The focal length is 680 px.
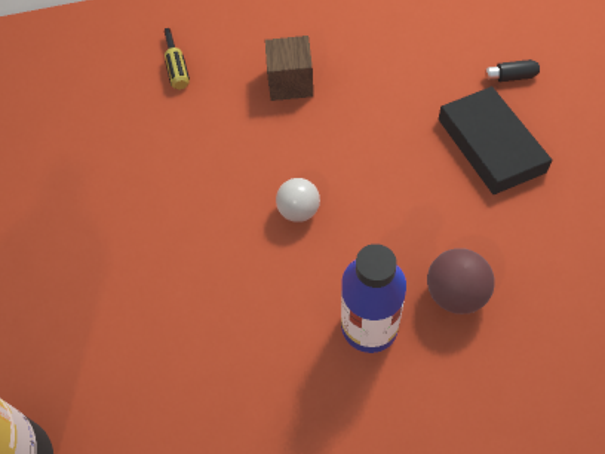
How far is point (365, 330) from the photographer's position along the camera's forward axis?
56.0cm

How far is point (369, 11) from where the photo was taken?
2.669 ft

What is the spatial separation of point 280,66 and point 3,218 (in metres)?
0.33

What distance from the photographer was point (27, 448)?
518 mm

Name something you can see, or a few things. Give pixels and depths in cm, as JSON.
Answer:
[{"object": "ball", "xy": [297, 199], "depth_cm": 63.8}, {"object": "screwdriver", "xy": [175, 64], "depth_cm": 75.6}, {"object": "plug", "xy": [513, 70], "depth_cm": 73.2}]

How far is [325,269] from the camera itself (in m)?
0.65

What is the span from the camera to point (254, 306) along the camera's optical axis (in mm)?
630

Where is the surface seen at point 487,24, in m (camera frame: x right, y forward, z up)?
(0.217, 0.793, 0.238)

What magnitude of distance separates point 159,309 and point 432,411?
0.26m

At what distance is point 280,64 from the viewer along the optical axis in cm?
71.2

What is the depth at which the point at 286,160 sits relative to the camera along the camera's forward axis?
709 millimetres

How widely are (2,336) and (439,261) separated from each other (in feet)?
1.32

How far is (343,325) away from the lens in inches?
23.41

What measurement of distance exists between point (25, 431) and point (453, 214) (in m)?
0.42

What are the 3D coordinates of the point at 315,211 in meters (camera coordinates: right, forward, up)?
(0.012, 0.652, 0.015)
